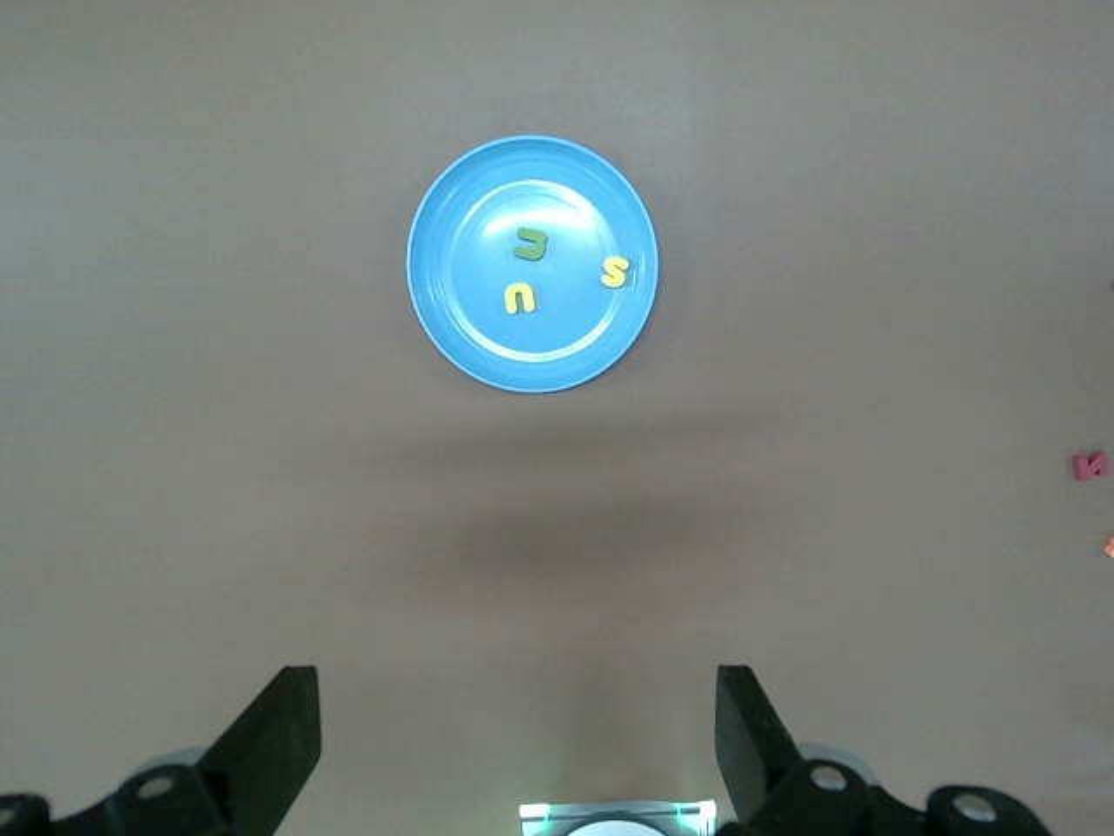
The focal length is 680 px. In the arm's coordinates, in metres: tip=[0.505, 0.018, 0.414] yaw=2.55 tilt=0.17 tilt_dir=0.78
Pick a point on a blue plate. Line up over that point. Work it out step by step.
Blue plate: at (531, 260)
Where the gripper would land: (565, 377)
Gap right in the picture ≈ -0.026 m
Gap up in the picture ≈ 0.093 m
Picture right, in the arm's axes = (cos(yaw), sin(yaw)) = (cos(2.55), sin(2.55)) = (-0.830, 0.558)
Picture up, in the arm's axes = (-sin(yaw), cos(yaw)) = (-0.558, -0.830)
Move = gap right * picture right + gap up * picture up = -0.026 * (-0.830, 0.558) + 0.093 * (-0.558, -0.830) = (-0.030, -0.092) m
Target = tip + move = (0.505, 0.018) + (-0.030, -0.092) = (0.475, -0.074) m
Length of the move = sqrt((-0.030)^2 + (-0.092)^2) = 0.097 m
Lined up before the move (within 0.02 m)? 0.097 >= 0.02, so no
